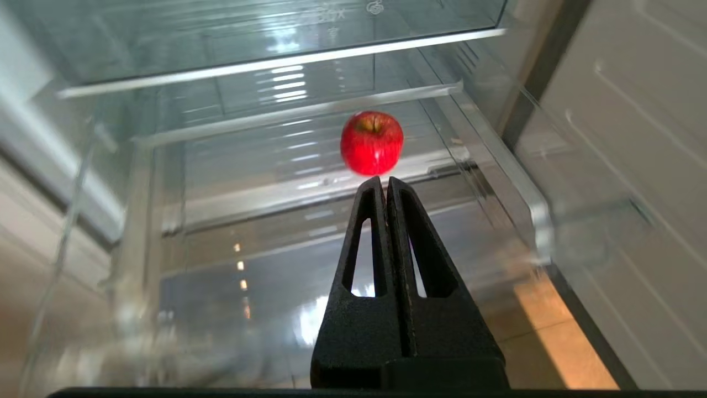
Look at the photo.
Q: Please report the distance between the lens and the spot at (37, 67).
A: 32.7 cm
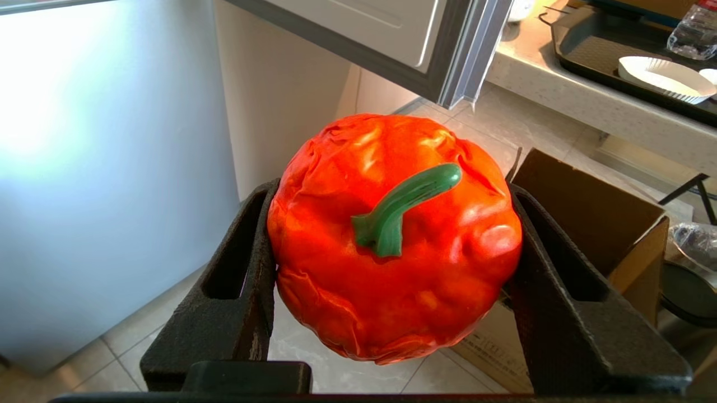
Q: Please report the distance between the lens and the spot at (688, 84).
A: 49.8 cm
